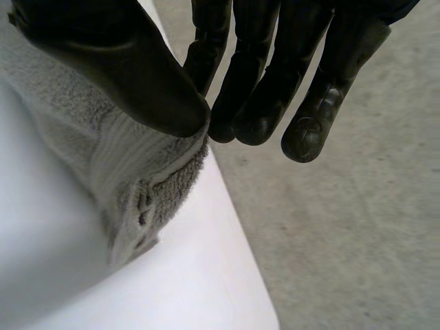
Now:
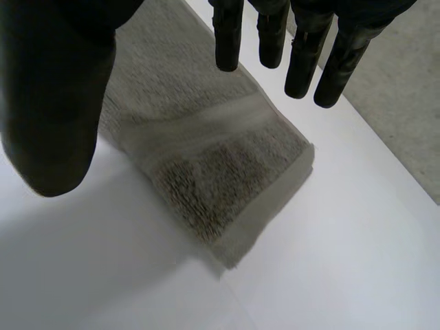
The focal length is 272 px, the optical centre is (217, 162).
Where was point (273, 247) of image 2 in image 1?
[70, 314]
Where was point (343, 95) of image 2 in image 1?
[227, 190]
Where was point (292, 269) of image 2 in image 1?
out of view
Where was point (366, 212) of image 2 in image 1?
[180, 297]
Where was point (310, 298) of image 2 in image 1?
out of view
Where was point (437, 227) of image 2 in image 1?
[254, 315]
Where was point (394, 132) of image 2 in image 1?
[254, 231]
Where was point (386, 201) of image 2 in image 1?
[210, 289]
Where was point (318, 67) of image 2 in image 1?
[215, 162]
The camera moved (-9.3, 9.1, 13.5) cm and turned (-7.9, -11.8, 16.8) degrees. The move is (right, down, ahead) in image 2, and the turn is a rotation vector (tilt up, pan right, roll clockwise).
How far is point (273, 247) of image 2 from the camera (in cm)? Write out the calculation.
In image 1: (70, 314)
Lens distortion: small
Without the rotation = (70, 314) rotated by (7.9, 11.8, -16.8) degrees = (180, 283)
Parallax in x = 180 - 273 = -93 px
Pixels from centre = 180 - 217 = -37 px
Depth = (focal length * move right - pixels from centre * move ahead) / parallax = (272 * (-9.3) - (-37) * 13.5) / (-93) = (-2529.6 - (-499.5)) / (-93) = -2030.1 / (-93) = 21.8 cm
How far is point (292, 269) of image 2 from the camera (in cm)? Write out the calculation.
In image 1: out of view, so can't triangulate
Depth: about 20.7 cm
